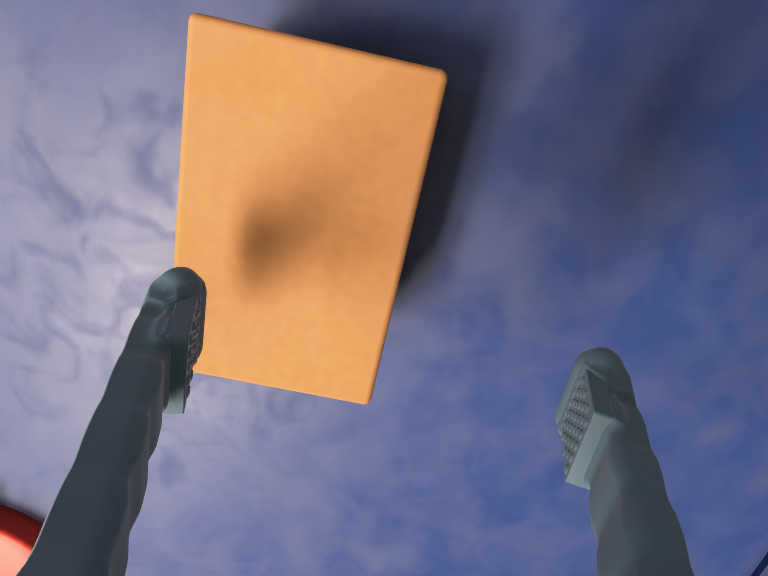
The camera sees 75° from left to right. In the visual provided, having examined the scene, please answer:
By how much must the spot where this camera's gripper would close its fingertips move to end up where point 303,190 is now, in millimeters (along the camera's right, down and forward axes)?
(-32, -57, 12)

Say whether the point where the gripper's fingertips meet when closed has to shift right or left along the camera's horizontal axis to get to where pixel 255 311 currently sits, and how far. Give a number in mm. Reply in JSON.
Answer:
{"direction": "left", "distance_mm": 54}

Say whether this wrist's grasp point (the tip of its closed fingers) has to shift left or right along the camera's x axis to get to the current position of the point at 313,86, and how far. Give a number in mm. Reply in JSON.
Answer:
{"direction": "left", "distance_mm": 26}

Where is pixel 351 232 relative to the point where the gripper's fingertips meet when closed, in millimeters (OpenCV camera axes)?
(-14, -42, 18)

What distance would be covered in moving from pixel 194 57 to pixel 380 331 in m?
0.121

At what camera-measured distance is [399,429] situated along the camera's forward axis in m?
0.336

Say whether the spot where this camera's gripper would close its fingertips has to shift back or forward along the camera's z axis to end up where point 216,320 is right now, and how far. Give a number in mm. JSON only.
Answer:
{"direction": "forward", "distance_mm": 33}

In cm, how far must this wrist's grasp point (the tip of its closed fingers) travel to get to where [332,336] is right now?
4.2

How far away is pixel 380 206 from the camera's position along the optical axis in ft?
0.623

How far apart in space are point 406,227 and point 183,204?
0.085 meters

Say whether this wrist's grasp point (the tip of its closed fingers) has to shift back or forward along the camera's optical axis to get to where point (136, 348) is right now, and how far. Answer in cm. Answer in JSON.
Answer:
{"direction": "back", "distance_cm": 4.9}

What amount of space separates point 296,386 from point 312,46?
0.441 feet

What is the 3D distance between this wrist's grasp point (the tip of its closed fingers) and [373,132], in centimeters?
7.6

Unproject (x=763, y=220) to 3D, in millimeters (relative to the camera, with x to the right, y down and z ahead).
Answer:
(210, -37, 280)

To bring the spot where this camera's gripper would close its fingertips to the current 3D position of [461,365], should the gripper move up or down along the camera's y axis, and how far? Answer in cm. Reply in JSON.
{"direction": "down", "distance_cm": 2.8}

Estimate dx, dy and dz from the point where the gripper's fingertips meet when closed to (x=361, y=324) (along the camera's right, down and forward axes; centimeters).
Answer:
(-1.1, -0.6, 3.2)

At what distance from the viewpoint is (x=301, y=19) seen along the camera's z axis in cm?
24.7

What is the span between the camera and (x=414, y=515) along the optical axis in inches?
14.29

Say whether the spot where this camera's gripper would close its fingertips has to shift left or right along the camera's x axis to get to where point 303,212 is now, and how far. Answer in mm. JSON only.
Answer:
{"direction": "left", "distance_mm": 32}

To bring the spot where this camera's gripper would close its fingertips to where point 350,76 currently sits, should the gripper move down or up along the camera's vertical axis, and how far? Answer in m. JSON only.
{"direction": "up", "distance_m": 0.093}
